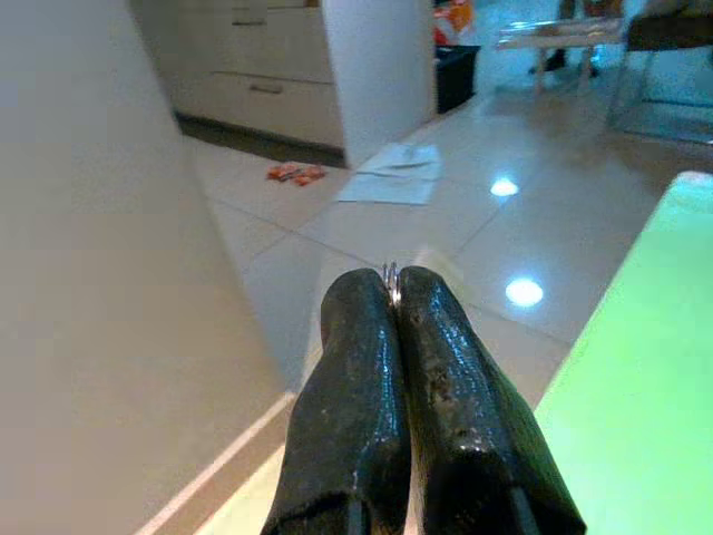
Compare the depth of the surface at (216, 434) and the surface at (656, 320). Which is farther? -> The surface at (216, 434).
Report the depth value at the surface at (674, 348). -> ~0.306 metres.
Camera distance of the surface at (683, 214)? -> ~0.423 metres.
Please tell me the depth of the surface at (657, 339) as seen from the camera. -> ~0.313 metres.
Depth of the surface at (211, 453) from the viewer? -> ~0.792 metres.
camera to the surface at (596, 357) distance pls -> ~0.308 metres.
How far is the surface at (211, 453) located from the surface at (674, 348)? -> ~0.730 metres.
